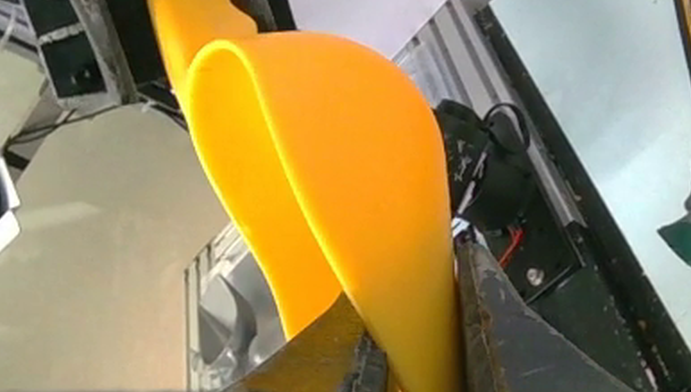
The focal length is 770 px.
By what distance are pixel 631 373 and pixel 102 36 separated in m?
0.438

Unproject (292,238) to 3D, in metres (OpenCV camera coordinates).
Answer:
(-0.011, 0.009, 0.171)

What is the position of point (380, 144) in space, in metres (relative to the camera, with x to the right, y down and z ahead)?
(0.006, -0.009, 0.129)

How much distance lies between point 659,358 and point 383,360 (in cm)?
48.6

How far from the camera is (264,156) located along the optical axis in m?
0.173

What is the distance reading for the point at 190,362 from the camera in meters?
1.035

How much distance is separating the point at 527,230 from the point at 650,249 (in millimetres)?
115

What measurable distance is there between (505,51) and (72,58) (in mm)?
601

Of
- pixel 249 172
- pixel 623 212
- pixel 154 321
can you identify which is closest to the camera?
pixel 249 172

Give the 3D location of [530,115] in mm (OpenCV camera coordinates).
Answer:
(178, -77, 721)

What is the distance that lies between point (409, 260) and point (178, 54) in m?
0.115

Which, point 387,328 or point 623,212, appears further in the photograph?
point 623,212

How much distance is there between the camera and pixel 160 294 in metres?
1.241

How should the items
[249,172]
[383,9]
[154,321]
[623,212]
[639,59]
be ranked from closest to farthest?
[249,172]
[623,212]
[639,59]
[383,9]
[154,321]

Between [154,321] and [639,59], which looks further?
[154,321]

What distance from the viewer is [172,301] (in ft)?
3.907

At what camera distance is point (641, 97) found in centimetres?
60.8

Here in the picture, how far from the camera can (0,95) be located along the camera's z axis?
0.858 meters

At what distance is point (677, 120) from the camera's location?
572mm

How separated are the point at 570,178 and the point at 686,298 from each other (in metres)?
0.162

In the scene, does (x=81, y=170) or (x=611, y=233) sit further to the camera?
(x=81, y=170)

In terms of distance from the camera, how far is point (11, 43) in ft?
2.689

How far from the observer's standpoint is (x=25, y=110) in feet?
2.851
